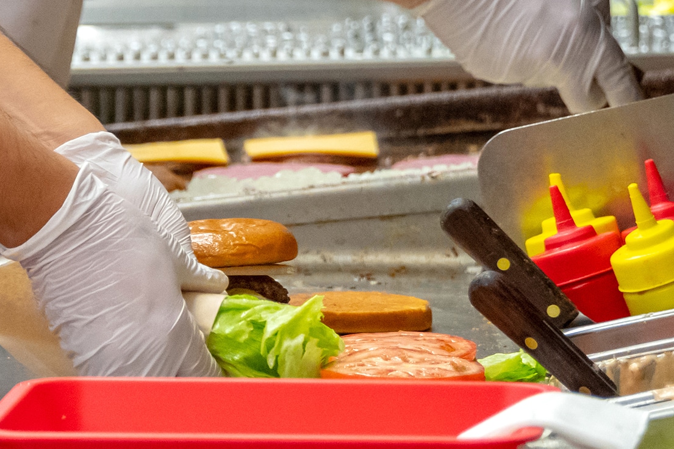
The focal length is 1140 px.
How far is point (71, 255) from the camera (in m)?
0.770
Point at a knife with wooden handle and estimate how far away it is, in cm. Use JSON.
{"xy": [509, 262], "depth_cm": 78.0}
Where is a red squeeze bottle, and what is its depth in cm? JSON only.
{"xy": [583, 265], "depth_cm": 85.5}
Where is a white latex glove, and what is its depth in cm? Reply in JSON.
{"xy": [111, 289], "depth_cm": 77.1}
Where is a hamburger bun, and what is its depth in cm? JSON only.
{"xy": [371, 312], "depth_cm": 96.0}
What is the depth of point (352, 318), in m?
0.956
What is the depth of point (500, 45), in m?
1.241
